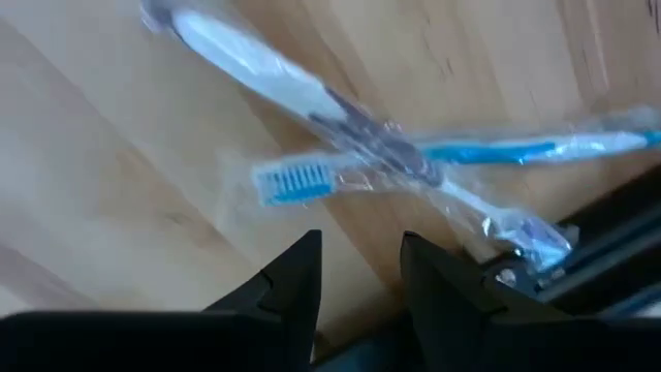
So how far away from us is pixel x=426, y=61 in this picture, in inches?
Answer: 4.9 inches.
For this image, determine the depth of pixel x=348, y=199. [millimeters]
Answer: 144 millimeters.
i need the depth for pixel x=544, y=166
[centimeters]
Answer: 15.3 centimeters.
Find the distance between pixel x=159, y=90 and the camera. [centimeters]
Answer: 11.4 centimeters.
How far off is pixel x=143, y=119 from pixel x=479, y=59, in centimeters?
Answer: 12.6 centimeters.
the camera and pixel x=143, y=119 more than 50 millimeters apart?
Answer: Yes.
